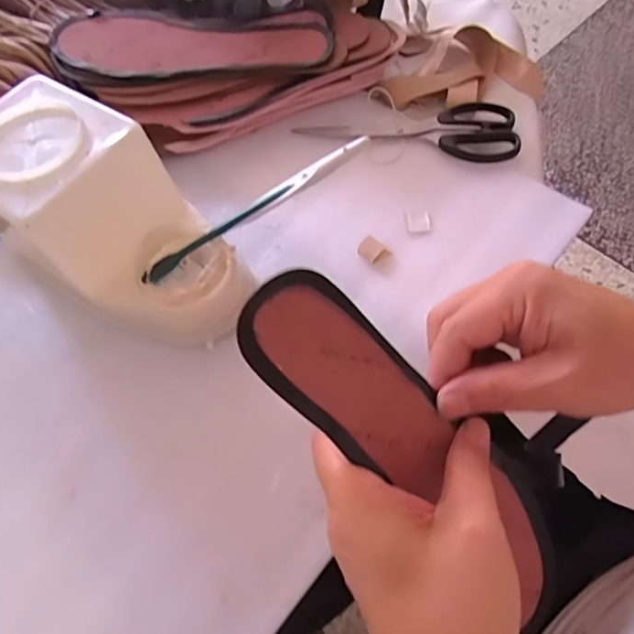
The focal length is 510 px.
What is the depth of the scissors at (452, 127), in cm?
47.3
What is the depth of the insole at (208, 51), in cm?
45.9
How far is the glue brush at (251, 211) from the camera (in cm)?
36.4
